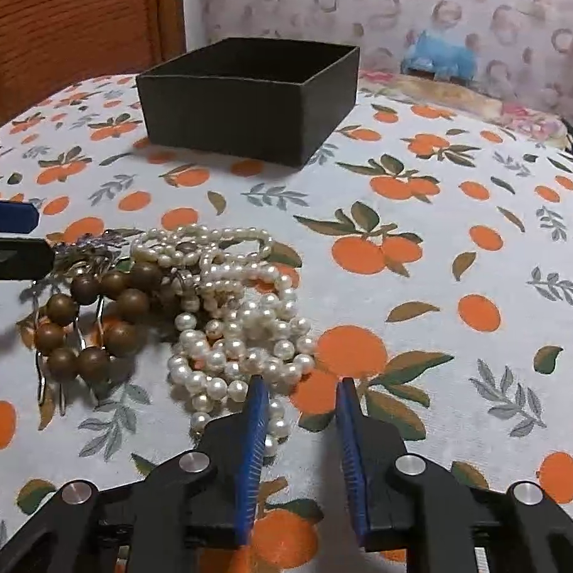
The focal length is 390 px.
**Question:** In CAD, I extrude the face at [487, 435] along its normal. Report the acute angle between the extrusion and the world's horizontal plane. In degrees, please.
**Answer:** 90

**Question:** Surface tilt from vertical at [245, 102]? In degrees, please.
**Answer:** 1

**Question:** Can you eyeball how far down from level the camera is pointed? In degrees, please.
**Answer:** 48

